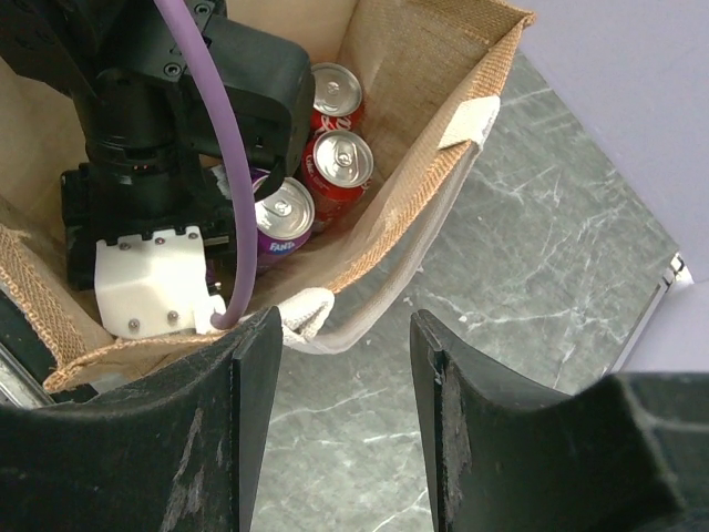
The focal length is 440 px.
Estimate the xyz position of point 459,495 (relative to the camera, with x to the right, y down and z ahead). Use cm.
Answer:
(1.8, 4.3, 7.9)

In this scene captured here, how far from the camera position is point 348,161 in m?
0.37

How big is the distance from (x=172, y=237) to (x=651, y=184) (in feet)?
2.24

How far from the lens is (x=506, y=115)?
2.024 ft

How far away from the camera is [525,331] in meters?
0.54

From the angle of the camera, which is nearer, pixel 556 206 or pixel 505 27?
pixel 505 27

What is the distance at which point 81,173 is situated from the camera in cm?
28.6

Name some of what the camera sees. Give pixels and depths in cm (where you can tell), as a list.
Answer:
- bag (443, 178): 24.8 cm
- purple can (283, 216): 34.3 cm
- white strap handle (366, 316)

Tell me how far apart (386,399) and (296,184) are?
24.3 centimetres

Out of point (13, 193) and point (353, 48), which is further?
point (353, 48)

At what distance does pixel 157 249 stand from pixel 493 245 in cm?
41.3

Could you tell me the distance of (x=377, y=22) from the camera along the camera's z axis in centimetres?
32.8

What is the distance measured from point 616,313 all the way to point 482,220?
24.1 cm

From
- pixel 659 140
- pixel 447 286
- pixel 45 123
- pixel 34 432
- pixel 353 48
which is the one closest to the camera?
pixel 34 432

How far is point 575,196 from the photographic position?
2.059 feet

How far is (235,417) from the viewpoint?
0.303 feet

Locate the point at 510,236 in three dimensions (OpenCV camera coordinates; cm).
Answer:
(19.2, -3.4, 56.7)

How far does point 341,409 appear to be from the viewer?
1.432ft
